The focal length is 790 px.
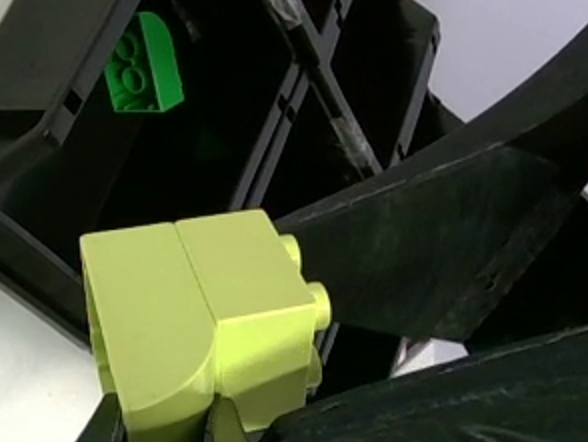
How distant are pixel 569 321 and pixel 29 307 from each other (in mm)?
226

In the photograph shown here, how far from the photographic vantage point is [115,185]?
15.84 inches

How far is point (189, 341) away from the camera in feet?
0.433

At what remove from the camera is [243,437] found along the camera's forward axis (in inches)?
4.65

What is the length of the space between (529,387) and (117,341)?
0.225 feet

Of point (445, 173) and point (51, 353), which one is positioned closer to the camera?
point (445, 173)

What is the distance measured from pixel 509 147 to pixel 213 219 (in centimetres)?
6.6

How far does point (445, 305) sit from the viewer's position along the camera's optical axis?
19.9cm

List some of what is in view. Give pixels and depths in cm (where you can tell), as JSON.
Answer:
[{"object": "black divided tray", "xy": [27, 209]}, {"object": "pale yellow-green lego", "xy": [197, 331], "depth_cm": 13.4}]

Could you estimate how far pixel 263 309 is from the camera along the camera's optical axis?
139 mm

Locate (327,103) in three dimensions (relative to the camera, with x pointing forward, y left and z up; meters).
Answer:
(0.433, -0.016, 0.062)

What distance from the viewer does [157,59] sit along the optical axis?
0.377m

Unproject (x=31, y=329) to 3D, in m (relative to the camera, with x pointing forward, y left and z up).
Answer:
(0.362, 0.126, -0.051)

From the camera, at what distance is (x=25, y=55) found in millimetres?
308

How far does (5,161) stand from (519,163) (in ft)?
0.564

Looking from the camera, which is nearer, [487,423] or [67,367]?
[487,423]

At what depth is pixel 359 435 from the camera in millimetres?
131

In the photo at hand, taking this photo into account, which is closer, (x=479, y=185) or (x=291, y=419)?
(x=291, y=419)
